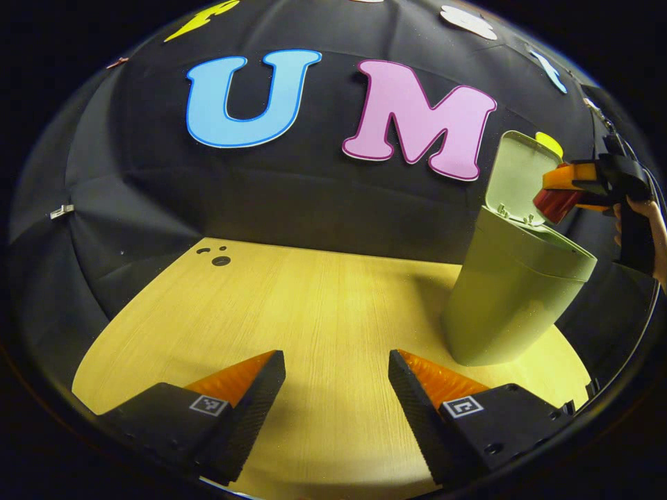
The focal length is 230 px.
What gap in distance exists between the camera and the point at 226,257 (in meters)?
0.58

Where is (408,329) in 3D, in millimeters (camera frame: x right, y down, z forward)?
(153, 183, 409)

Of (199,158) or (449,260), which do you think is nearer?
(199,158)

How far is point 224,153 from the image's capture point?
459 mm

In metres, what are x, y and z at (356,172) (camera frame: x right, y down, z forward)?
(0.055, -0.208, 0.494)

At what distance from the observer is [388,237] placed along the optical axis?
23.79 inches

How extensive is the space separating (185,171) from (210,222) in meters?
0.20

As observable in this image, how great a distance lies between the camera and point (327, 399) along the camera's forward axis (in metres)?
0.25

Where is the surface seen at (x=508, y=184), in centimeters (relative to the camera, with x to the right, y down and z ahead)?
(31.7, -13.9, 29.6)

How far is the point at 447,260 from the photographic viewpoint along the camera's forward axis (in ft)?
2.09

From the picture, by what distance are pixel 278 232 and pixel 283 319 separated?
0.31 meters

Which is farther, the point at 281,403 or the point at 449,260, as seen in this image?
the point at 449,260

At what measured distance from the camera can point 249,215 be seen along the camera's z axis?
588mm

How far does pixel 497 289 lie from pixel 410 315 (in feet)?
0.77

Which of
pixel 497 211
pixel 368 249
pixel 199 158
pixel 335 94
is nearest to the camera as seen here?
pixel 497 211

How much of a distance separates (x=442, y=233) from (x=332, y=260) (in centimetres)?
33.2

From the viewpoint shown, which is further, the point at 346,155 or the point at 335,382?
the point at 346,155

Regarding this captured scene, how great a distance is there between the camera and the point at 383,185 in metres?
0.51

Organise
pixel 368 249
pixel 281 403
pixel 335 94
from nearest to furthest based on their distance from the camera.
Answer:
pixel 281 403, pixel 335 94, pixel 368 249

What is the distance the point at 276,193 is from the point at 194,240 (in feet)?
1.19

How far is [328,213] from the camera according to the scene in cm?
57.3

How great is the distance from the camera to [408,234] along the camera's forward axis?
0.59 metres

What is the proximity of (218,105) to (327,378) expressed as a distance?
675 mm
